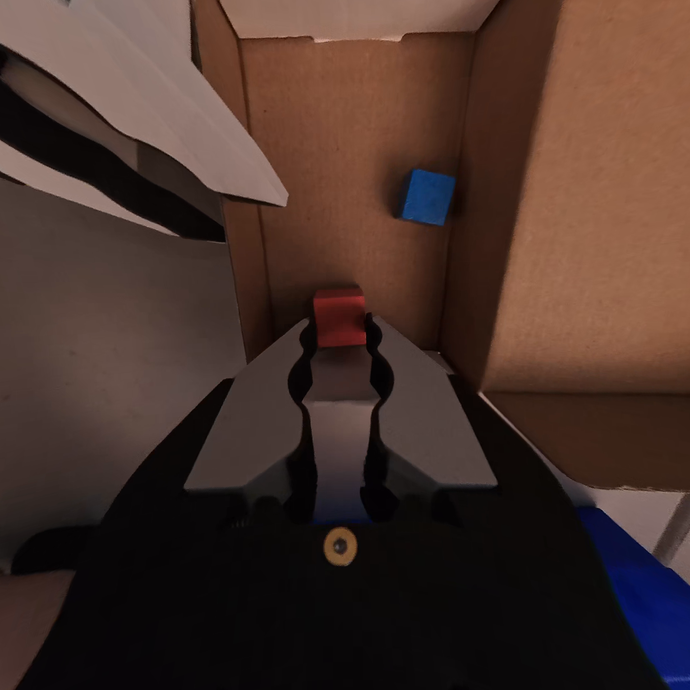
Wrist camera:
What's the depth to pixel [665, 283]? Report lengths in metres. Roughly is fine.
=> 0.11 m
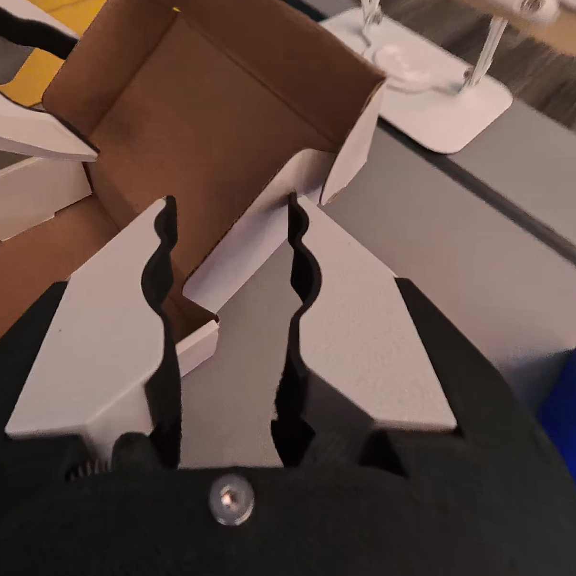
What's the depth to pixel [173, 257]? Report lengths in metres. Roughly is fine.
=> 0.20 m
